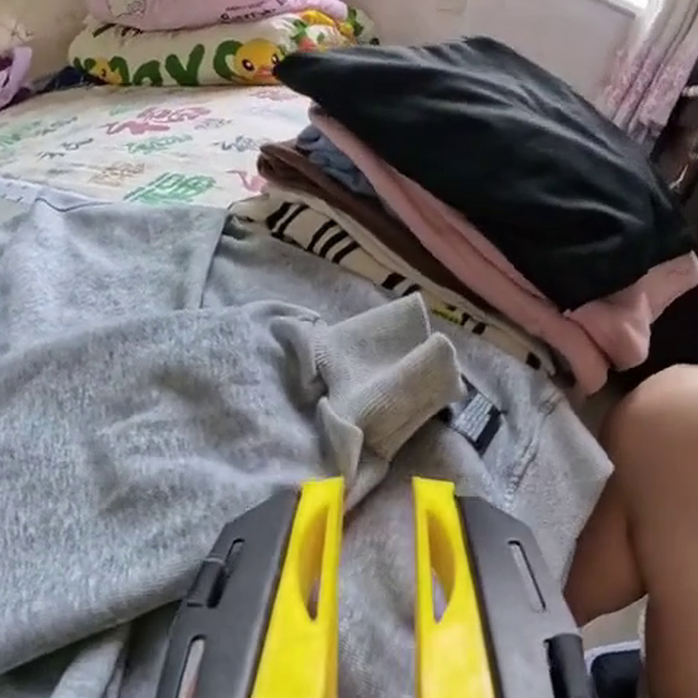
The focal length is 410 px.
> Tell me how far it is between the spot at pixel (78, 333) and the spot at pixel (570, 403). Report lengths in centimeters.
Approximately 39.9 centimeters
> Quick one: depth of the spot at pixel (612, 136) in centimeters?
Approximately 42.1 centimeters
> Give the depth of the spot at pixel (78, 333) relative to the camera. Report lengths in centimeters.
Approximately 26.9 centimeters
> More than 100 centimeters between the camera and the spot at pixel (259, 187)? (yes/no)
No
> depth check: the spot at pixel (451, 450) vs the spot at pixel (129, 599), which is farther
The spot at pixel (451, 450)
